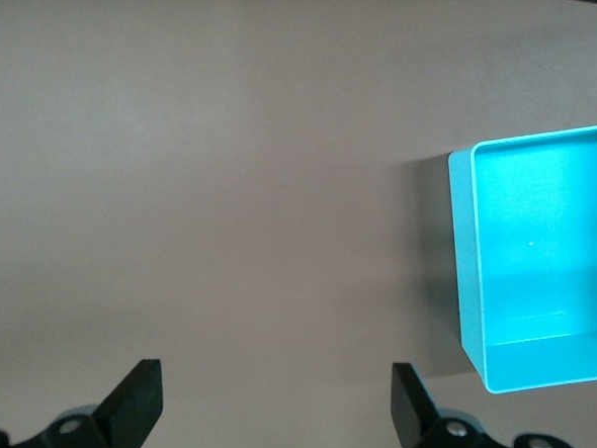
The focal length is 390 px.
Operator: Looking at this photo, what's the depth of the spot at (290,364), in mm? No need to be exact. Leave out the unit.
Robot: 603
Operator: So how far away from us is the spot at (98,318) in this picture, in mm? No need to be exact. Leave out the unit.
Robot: 594
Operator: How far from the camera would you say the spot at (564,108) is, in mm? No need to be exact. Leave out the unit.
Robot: 534
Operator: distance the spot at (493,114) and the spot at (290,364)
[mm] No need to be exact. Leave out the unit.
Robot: 470
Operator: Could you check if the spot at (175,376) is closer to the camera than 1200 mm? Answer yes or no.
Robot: yes
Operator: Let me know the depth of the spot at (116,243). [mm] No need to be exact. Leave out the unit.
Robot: 574
